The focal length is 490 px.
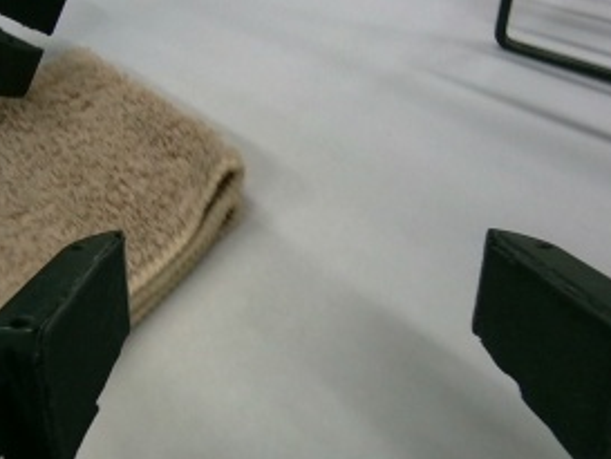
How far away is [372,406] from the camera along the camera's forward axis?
0.429ft

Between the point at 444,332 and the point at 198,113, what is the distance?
13.0cm

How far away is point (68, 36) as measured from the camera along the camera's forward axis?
0.248m

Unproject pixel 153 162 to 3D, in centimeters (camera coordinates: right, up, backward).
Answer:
(-5.5, 2.4, -17.0)

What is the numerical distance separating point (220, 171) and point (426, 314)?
0.258 ft

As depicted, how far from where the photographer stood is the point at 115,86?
192 millimetres

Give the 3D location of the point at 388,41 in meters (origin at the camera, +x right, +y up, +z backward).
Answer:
(0.035, 0.080, -0.210)

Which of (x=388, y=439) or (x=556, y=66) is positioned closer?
(x=388, y=439)

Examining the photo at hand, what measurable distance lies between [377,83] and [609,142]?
8.2 cm

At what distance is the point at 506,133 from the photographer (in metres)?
0.175

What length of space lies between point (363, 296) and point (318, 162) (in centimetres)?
5.5

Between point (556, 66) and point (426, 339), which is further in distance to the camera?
point (556, 66)

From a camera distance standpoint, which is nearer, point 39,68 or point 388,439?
point 388,439

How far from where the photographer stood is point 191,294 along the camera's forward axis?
0.155m

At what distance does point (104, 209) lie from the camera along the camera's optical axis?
161mm

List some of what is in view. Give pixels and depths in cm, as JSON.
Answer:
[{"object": "towel", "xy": [32, 182], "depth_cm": 17.1}]

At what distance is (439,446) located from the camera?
0.124 m

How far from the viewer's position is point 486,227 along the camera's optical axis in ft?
0.512
